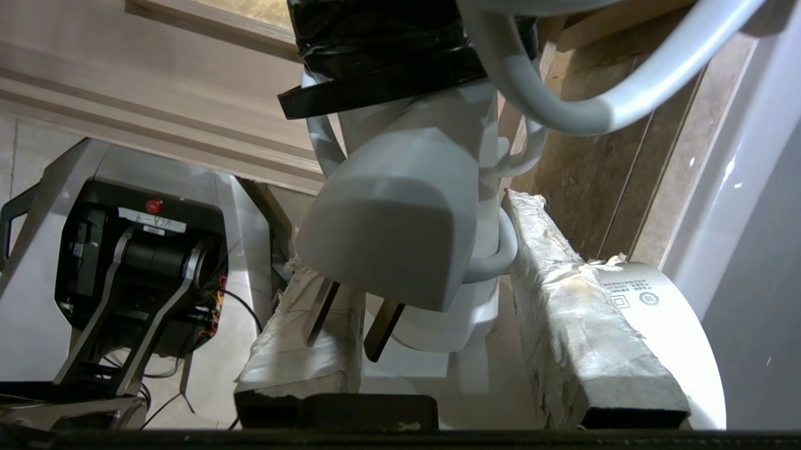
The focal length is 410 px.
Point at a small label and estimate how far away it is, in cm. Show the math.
Location: (134, 216)
Opposite edges: (118, 211), (185, 229)
Apparent size = √((185 - 118)² + (229 - 211)²) = 69 px
Actual size ≈ 12.8 cm
Depth = focal length × actual size / apparent size = 410 × 12.8 / 69 = 76.1 cm
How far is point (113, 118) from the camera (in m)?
0.603
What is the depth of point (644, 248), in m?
0.499
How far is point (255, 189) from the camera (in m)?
0.820
